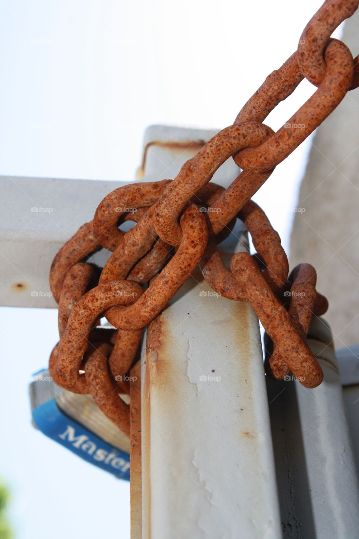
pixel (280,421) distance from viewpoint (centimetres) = 22
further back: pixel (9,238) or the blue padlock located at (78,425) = blue padlock located at (78,425)
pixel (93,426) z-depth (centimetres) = 27
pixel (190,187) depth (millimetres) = 193
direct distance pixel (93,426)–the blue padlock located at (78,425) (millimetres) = 5
